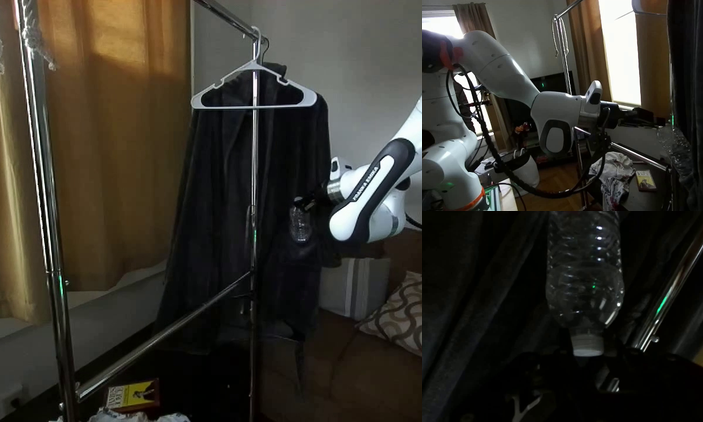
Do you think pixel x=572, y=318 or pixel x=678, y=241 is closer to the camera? pixel x=572, y=318
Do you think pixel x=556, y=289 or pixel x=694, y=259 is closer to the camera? pixel x=556, y=289
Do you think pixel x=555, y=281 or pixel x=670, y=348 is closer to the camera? pixel x=555, y=281
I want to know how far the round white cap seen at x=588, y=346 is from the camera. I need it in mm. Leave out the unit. 152
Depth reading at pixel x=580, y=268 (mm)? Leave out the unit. 151
